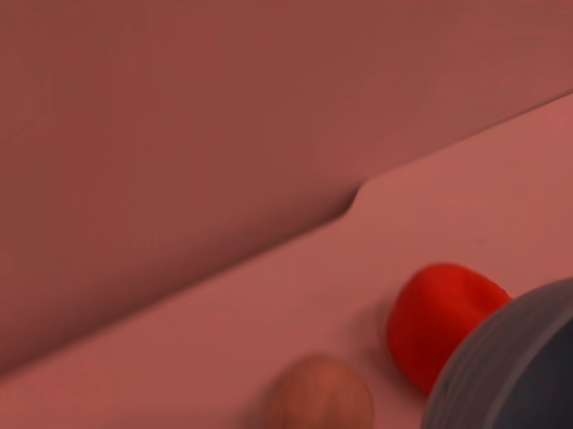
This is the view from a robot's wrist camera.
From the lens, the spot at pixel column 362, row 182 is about 48 cm away.
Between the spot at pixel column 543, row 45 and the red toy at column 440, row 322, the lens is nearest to the red toy at column 440, row 322.
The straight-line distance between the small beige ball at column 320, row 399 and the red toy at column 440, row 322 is 8 cm.
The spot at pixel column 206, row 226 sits 39 cm from the camera.
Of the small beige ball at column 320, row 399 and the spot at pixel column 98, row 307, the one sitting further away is the spot at pixel column 98, row 307.
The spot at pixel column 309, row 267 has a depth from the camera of 40 cm.
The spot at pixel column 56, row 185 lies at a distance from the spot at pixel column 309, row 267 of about 19 cm.
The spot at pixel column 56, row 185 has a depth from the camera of 29 cm.
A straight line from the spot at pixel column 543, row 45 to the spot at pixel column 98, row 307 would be 43 cm long.
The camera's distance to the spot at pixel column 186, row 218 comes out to 37 cm.
